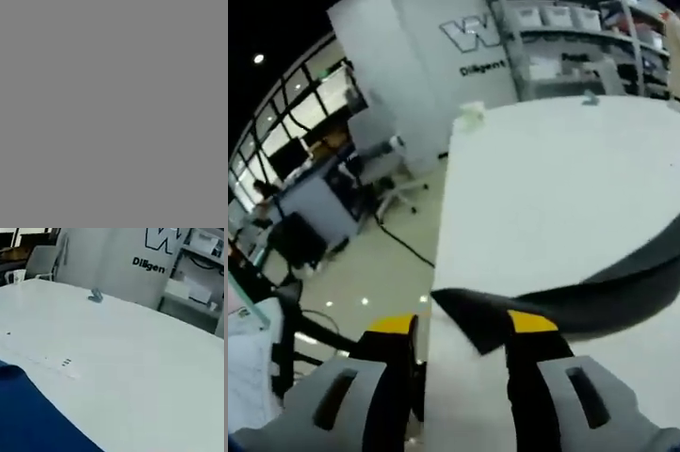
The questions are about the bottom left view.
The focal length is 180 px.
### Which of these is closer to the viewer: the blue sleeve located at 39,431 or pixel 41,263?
the blue sleeve located at 39,431

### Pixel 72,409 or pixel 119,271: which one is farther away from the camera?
pixel 119,271

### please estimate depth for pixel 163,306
2.27 m

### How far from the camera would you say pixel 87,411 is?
0.26 m

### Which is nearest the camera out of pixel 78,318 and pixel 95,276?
pixel 78,318

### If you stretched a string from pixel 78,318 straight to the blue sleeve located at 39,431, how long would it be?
0.41 m

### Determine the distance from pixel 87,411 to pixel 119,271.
2.49 m

